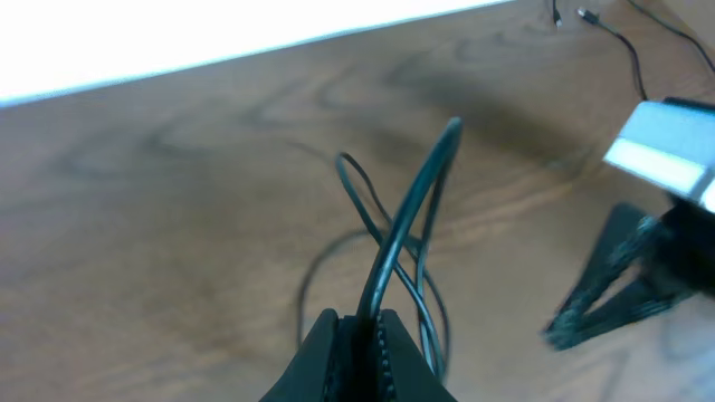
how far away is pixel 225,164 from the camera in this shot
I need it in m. 0.406 m.
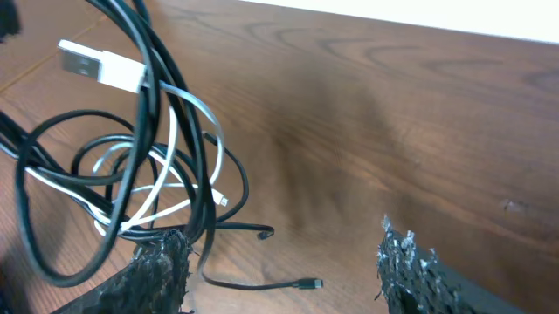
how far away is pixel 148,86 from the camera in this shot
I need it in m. 0.112 m.
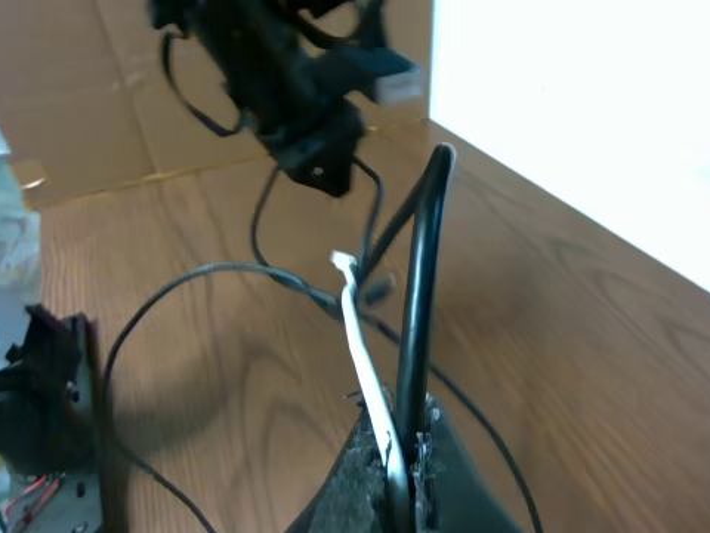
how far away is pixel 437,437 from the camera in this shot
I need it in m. 0.074 m.
